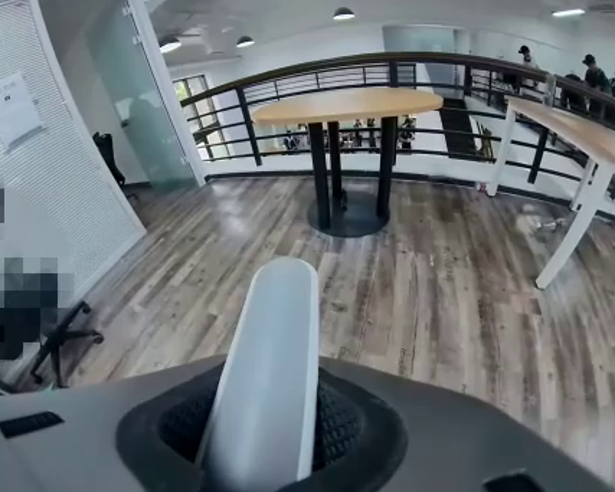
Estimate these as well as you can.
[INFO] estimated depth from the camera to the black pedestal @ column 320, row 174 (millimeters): 1138
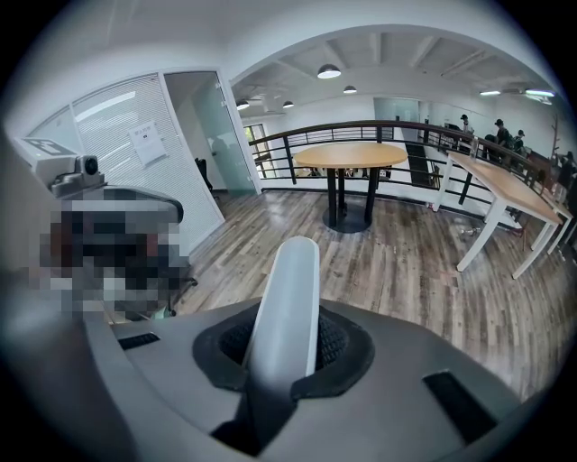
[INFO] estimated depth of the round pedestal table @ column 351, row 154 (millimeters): 886
